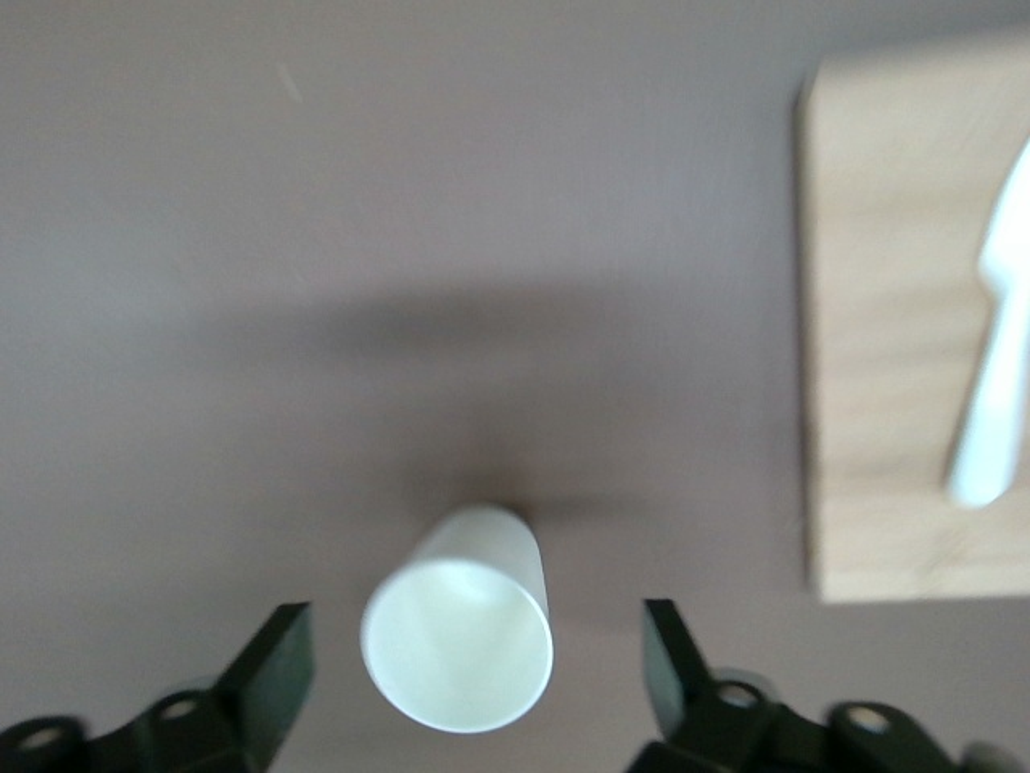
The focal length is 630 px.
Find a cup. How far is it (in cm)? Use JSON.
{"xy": [456, 628], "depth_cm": 30.0}
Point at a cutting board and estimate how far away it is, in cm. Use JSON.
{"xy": [913, 136], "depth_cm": 27.0}
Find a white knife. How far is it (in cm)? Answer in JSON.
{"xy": [988, 443], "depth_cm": 28.8}
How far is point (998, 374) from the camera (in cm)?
28.2
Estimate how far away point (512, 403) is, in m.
0.317
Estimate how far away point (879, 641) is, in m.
0.322
